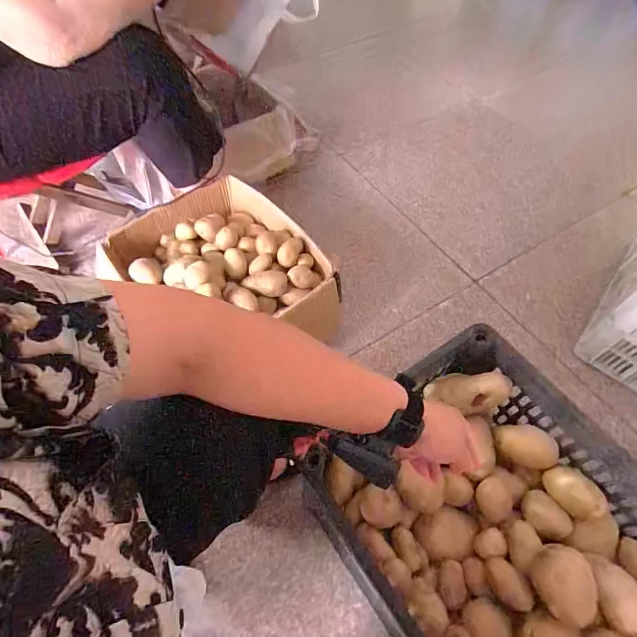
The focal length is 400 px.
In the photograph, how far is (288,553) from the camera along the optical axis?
0.69 m

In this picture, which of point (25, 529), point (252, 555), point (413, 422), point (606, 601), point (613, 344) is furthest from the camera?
point (613, 344)

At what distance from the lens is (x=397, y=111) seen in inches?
62.07

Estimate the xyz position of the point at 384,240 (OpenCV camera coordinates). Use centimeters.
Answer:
(17.8, -21.1, 107.5)

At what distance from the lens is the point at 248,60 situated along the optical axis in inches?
43.72

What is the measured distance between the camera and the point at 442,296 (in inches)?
38.27

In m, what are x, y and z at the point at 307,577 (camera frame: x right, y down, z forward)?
(-0.018, 0.438, 0.676)

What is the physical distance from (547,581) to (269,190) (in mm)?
978

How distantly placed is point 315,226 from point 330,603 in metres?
0.83

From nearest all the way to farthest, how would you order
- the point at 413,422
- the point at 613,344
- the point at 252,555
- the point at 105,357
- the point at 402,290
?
the point at 105,357, the point at 413,422, the point at 252,555, the point at 613,344, the point at 402,290

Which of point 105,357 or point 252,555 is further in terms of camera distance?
point 252,555

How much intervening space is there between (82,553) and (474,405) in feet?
1.67

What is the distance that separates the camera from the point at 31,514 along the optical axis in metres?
0.20

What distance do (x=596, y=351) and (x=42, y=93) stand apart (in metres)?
1.16

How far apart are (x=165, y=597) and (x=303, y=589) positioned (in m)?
0.51

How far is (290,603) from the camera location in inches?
25.79

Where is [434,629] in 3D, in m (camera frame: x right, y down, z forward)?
(0.135, 0.362, 0.466)

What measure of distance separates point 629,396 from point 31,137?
125.0cm

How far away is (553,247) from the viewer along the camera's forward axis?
40.29 inches

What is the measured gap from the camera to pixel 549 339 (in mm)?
885

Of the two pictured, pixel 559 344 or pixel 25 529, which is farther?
pixel 559 344

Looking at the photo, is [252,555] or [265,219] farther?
[265,219]

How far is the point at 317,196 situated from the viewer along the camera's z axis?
111.5cm
